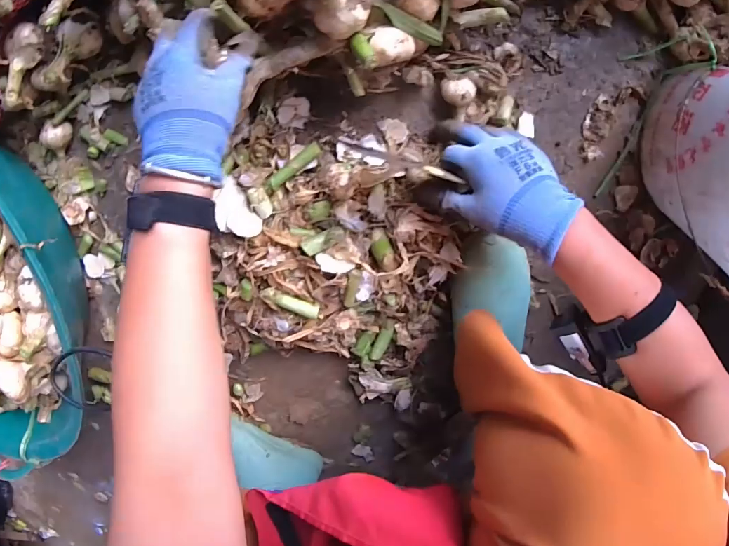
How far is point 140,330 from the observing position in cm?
24.8

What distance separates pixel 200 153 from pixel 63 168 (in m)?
0.314

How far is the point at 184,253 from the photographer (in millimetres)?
259

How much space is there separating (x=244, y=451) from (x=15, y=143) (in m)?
0.545

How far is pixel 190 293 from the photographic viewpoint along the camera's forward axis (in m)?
0.264

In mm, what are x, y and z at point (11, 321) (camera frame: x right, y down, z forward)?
(-394, 68, 364)

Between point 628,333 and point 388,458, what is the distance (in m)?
0.477

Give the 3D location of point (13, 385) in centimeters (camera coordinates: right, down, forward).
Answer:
(-38.1, 13.8, 34.6)

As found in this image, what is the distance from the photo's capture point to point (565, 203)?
1.080ft

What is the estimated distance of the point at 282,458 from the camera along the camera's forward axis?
604 mm

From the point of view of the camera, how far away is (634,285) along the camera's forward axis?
0.299m

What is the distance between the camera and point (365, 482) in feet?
0.996

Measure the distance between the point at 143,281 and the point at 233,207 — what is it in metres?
0.193

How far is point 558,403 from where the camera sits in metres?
0.245

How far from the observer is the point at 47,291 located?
332mm

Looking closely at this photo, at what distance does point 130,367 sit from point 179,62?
209 millimetres

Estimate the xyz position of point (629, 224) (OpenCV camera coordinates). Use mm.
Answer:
(357, -55, 498)
